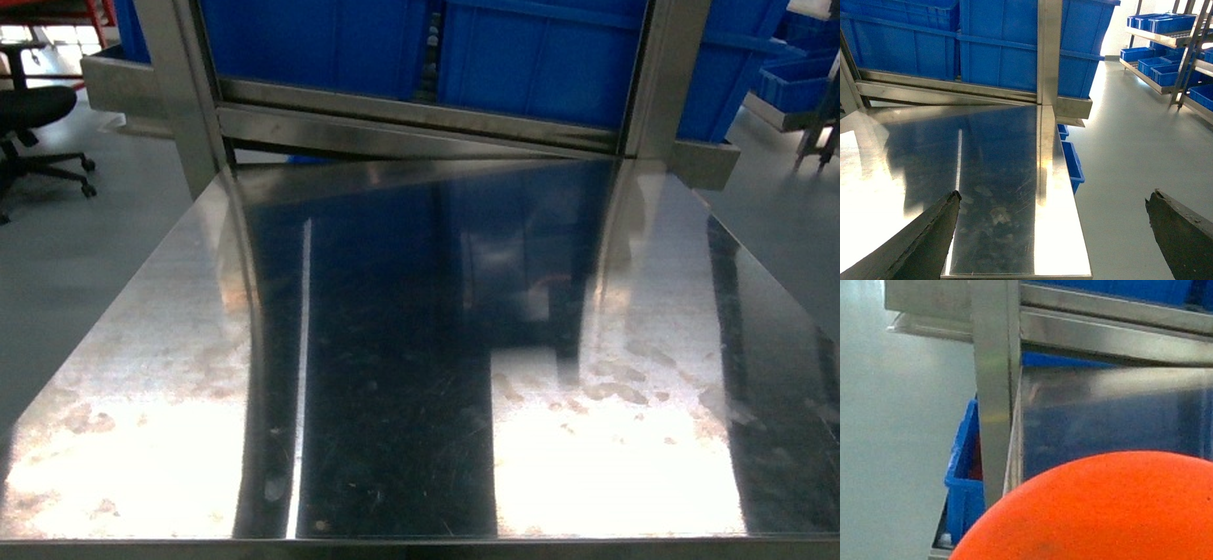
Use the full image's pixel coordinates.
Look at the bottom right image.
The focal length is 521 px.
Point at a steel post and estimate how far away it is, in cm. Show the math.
Pixel: (993, 307)
Endpoints: (971, 316), (1018, 314)
Size in pixels = sqrt((1018 - 971)^2 + (316 - 314)^2) = 47 px
Actual size ≈ 6.3 cm
Distance = focal length * actual size / size in pixels = 521 * 6.3 / 47 = 69.8 cm
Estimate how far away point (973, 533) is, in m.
0.076
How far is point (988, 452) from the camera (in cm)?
80.7
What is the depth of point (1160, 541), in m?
0.068
